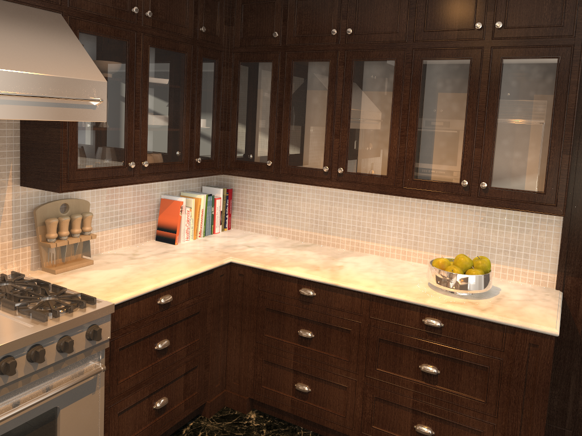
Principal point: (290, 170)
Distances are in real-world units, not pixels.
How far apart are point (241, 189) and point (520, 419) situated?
2.18 m

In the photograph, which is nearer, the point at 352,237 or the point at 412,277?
the point at 412,277

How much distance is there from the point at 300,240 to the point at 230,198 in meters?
0.61

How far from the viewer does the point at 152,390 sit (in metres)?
2.46

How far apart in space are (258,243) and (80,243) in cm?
108

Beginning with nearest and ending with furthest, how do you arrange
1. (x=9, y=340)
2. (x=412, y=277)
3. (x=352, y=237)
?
(x=9, y=340) → (x=412, y=277) → (x=352, y=237)

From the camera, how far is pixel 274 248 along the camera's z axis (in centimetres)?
317

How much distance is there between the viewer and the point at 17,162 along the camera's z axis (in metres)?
2.38

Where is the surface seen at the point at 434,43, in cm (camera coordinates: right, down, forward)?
(74, -65, 258)

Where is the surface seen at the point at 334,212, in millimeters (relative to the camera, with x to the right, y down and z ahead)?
(282, 272, 3249)

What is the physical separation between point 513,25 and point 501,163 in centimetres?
66

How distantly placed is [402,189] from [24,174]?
1897mm

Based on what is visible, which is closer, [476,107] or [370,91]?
[476,107]

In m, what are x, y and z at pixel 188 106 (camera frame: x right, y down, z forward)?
(-0.60, -0.38, 2.94)

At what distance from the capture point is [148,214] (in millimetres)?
3159

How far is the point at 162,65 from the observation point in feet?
8.98

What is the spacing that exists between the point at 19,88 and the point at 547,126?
7.32ft

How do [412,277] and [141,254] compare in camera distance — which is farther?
[141,254]

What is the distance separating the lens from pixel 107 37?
240cm

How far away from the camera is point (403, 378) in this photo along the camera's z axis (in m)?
2.46

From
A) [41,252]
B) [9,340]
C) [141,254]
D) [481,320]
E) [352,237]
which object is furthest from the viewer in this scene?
[352,237]

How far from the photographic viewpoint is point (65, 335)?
1.93 m

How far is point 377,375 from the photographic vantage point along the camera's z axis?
2.52 meters
